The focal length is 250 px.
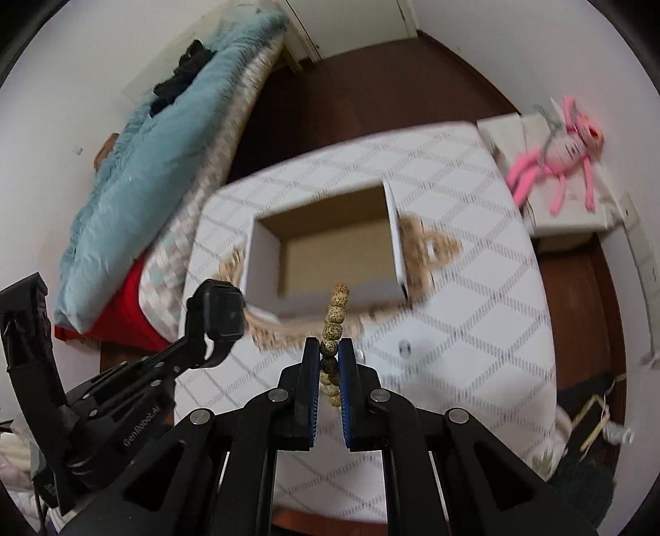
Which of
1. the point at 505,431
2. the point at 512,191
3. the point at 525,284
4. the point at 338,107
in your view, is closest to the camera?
the point at 505,431

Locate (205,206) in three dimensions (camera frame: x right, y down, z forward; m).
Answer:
(-0.275, -0.165, 0.508)

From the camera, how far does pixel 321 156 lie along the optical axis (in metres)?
0.417

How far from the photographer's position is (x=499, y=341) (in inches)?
8.86

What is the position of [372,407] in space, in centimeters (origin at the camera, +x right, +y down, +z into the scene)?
(1.4, 4.0, 7.2)

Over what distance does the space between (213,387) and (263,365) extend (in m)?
0.106

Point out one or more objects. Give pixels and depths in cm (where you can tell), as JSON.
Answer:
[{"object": "tan wooden bead bracelet", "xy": [335, 308]}, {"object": "diamond-patterned counter", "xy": [474, 297], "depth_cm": 25.3}]

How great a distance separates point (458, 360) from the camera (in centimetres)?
23.8

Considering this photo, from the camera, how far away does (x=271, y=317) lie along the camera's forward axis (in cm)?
34.4

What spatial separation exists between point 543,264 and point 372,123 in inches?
37.23

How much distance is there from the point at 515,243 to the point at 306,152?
108.3 centimetres

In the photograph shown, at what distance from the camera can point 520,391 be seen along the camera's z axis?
0.643ft

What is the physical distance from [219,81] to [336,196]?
83.0cm

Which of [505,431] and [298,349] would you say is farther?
[298,349]

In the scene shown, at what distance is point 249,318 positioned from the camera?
35.9 centimetres

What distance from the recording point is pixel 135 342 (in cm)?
62.8

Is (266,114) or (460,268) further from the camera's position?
(266,114)

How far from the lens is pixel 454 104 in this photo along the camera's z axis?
896 millimetres
